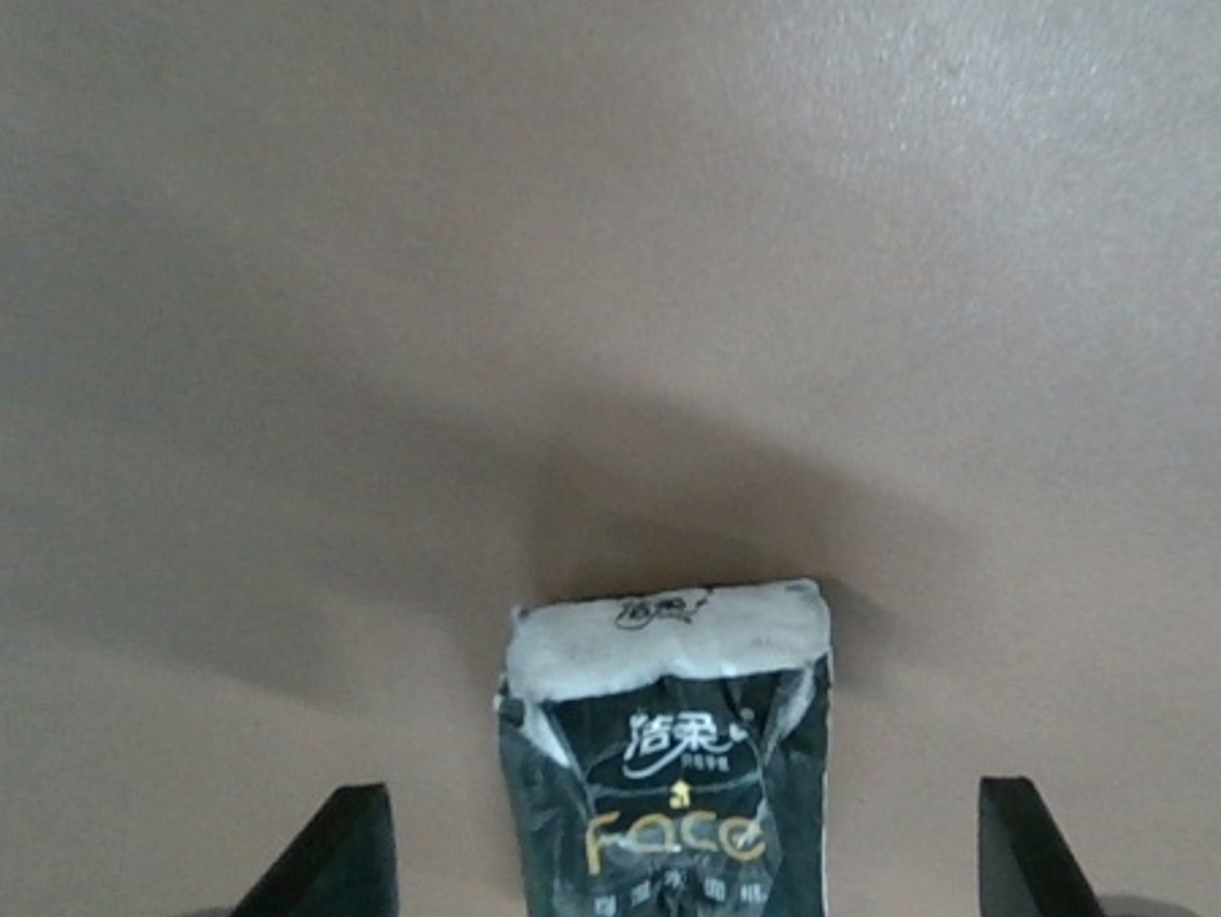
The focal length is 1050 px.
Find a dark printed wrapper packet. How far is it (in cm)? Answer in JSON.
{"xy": [660, 717], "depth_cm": 16.1}
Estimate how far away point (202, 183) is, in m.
0.150
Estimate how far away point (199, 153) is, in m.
0.149
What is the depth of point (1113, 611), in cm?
18.7
